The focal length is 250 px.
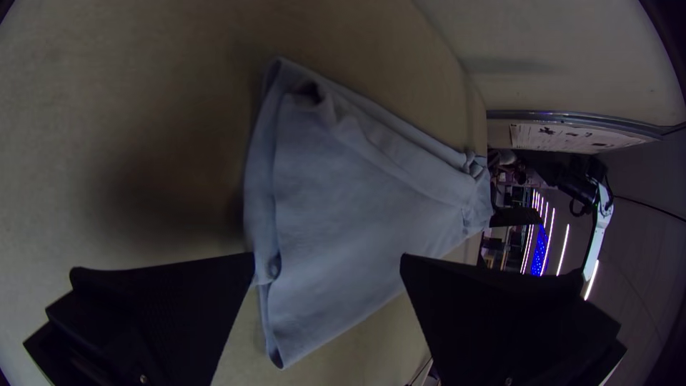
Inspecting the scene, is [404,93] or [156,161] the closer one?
[156,161]

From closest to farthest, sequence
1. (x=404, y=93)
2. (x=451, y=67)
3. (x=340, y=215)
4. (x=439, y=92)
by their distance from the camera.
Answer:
1. (x=340, y=215)
2. (x=404, y=93)
3. (x=439, y=92)
4. (x=451, y=67)

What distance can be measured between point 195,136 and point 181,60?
3.9 centimetres

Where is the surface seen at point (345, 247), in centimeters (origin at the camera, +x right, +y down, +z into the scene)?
(1.3, 3.8, 18.0)

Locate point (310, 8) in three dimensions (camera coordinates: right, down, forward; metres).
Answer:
(-0.012, -0.135, 0.140)

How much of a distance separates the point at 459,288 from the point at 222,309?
79 mm

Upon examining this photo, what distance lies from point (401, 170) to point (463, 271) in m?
0.165

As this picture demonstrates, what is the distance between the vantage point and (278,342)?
0.472 feet

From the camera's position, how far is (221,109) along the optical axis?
0.359 feet

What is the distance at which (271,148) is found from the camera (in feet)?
0.424

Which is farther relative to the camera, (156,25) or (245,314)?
(245,314)

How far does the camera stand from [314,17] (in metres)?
0.144

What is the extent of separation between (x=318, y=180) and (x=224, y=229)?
6.5 centimetres

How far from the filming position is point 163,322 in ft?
0.147

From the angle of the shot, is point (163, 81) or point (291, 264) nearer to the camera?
point (163, 81)

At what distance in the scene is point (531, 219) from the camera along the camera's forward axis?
1.005 metres

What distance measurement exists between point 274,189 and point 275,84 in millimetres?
59

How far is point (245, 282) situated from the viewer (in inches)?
3.77

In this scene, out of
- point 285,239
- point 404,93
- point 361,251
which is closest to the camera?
point 285,239

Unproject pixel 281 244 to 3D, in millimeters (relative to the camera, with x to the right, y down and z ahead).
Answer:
(-26, 28, 137)

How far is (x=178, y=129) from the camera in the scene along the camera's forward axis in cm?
9.5

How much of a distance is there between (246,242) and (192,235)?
30mm

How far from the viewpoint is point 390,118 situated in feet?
0.686
